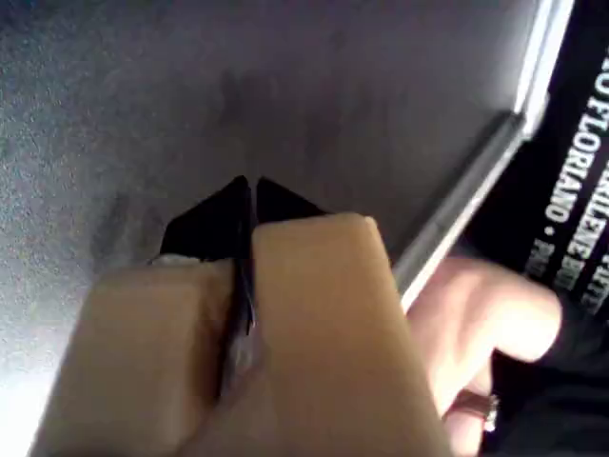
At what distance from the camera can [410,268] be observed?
464mm

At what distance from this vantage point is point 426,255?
468 mm
